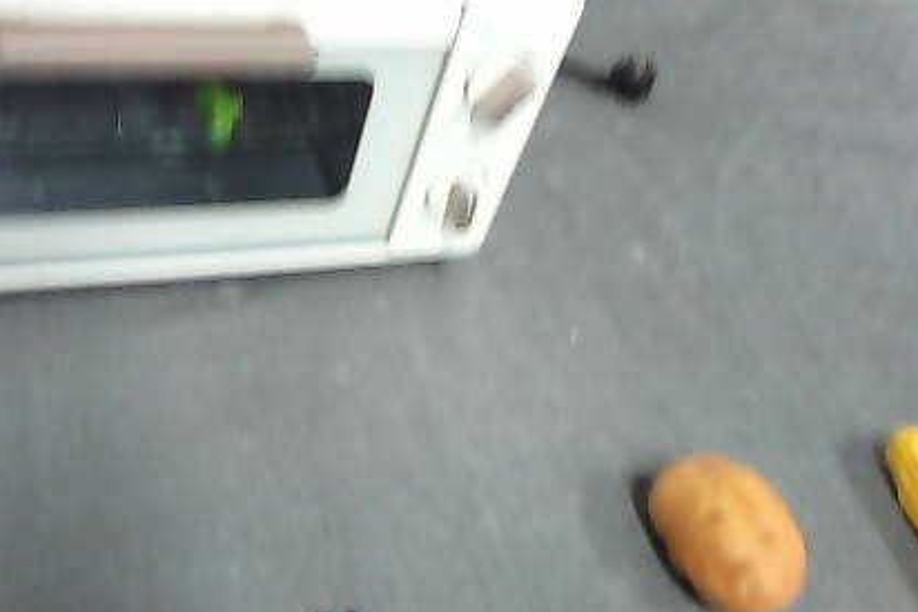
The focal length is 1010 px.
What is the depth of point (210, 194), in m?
0.544
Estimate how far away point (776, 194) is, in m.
0.769
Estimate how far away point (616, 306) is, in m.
0.665
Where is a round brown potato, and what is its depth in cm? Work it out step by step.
Location: (727, 526)
Edge pixels: (672, 562), (785, 506)
Apparent span = √((785 − 672)² + (562 − 506)²) = 126 px
True span ≈ 6.3 cm
Distance = focal length × true span ÷ apparent span = 1010 × 6.3 ÷ 126 = 50.5 cm
